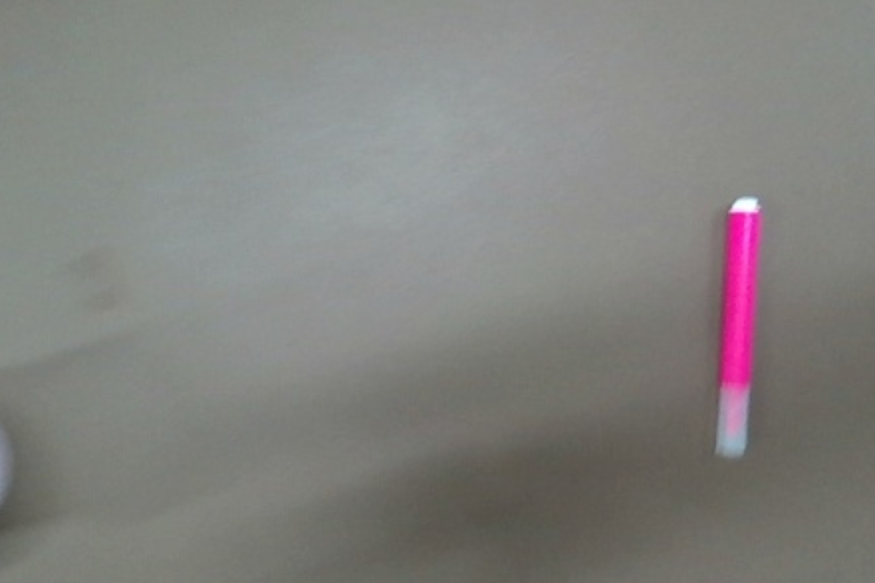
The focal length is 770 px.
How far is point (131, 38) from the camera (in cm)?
35.4
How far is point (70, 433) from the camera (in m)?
0.372
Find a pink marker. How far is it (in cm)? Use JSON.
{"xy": [745, 215], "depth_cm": 39.0}
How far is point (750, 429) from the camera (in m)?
0.407
